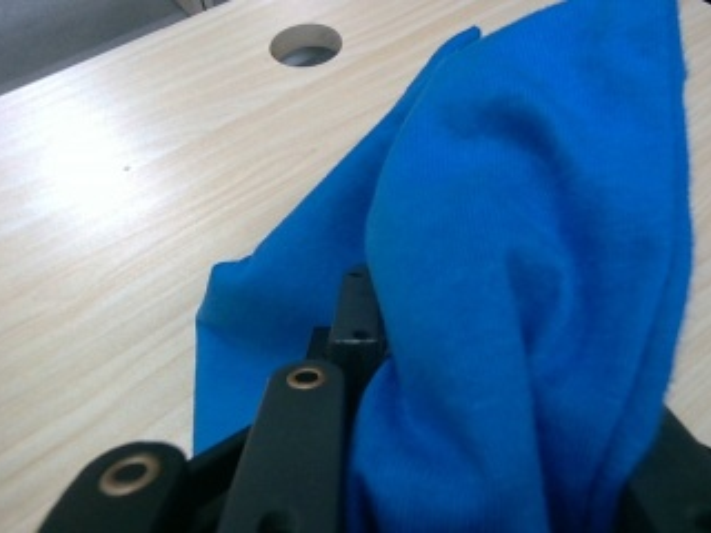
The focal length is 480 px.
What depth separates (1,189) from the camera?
27.7cm

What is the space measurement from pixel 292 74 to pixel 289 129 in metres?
0.052

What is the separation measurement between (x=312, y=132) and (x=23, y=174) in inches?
6.44

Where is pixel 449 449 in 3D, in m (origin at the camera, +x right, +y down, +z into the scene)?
(0.013, 0.024, 0.064)

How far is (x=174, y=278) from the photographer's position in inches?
9.39

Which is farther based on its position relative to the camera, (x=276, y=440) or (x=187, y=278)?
(x=187, y=278)

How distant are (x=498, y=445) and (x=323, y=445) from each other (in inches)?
0.88

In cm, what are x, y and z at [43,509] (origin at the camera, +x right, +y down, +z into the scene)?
(-11.7, 9.2, 18.9)

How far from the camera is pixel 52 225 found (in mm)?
261

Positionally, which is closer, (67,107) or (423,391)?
(423,391)

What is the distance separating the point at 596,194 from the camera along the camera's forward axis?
68 mm

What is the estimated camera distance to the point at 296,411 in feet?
0.225

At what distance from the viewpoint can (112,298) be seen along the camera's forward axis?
0.235 meters

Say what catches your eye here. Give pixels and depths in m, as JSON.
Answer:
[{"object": "cloth", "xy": [516, 256], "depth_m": 0.070}]

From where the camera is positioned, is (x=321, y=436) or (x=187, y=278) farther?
(x=187, y=278)

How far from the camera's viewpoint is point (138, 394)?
8.23 inches

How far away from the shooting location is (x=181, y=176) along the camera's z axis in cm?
27.3

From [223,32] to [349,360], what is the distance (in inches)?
12.90
